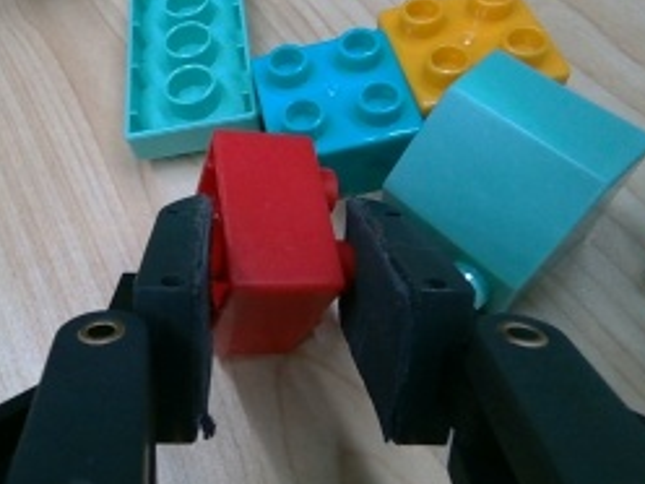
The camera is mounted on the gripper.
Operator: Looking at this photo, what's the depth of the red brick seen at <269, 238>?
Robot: The camera is 8.6 centimeters from the red brick seen at <269, 238>.
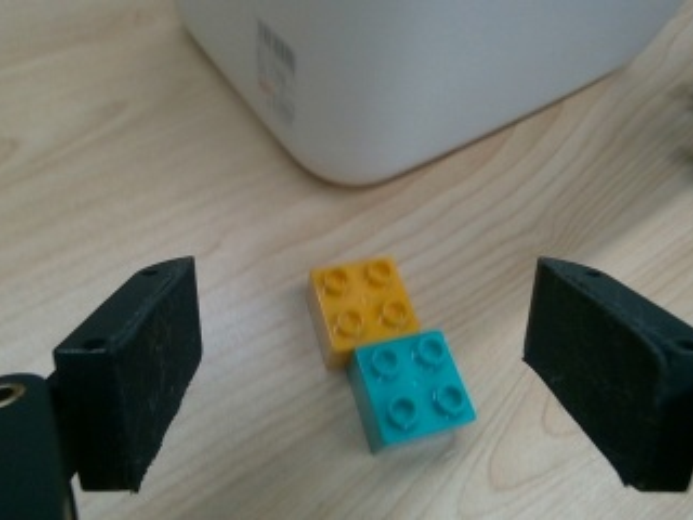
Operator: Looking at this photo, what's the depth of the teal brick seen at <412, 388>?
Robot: The camera is 15.1 centimeters from the teal brick seen at <412, 388>.
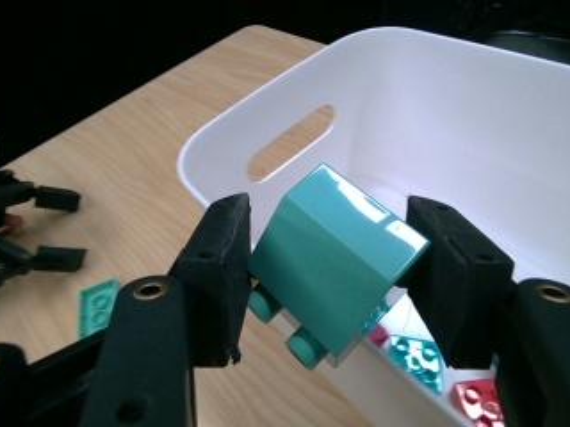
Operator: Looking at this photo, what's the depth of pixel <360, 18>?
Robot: The camera is 133.2 centimeters from pixel <360, 18>.
